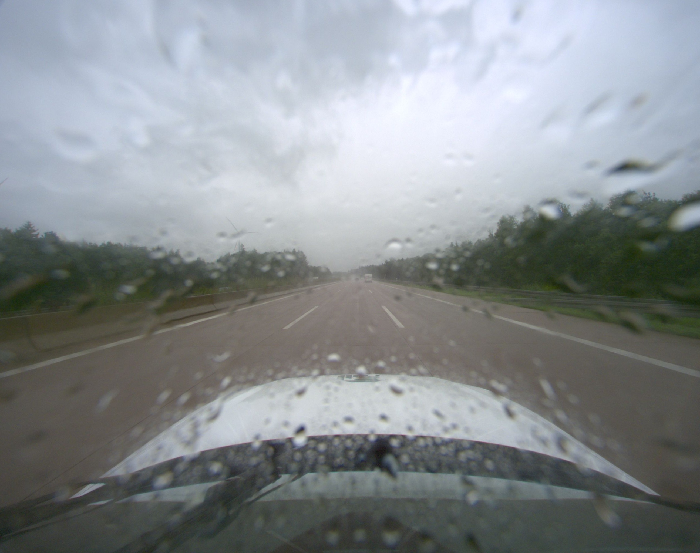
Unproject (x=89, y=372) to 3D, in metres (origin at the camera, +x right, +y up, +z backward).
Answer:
(-4.36, -1.58, -4.29)

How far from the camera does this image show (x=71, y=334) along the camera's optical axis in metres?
6.34

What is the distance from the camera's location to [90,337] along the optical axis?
6.66m

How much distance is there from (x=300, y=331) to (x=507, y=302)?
12.0 meters

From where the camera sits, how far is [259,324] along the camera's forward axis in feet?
28.0

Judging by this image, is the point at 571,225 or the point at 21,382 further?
the point at 571,225

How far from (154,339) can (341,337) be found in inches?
187

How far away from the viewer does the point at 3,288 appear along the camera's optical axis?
39240 mm

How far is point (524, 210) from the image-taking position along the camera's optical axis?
50888mm

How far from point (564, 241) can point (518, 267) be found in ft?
28.5

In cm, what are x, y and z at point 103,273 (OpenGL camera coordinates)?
(-5529, 39, -5754)

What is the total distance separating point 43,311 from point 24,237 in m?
67.3

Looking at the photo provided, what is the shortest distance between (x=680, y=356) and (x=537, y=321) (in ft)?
11.9

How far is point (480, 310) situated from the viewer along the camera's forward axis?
11.4 m

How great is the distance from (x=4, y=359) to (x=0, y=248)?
60826 millimetres

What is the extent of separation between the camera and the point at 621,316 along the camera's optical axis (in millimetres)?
8623

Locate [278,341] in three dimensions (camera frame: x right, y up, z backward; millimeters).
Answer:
(-1831, -1580, -6310)

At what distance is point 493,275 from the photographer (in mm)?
49705

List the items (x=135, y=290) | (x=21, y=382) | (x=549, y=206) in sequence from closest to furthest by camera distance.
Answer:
1. (x=21, y=382)
2. (x=135, y=290)
3. (x=549, y=206)

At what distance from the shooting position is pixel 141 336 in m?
7.14

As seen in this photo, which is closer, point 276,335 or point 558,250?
point 276,335

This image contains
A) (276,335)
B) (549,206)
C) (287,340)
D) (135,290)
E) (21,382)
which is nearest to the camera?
(21,382)

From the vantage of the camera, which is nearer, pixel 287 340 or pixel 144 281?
pixel 287 340
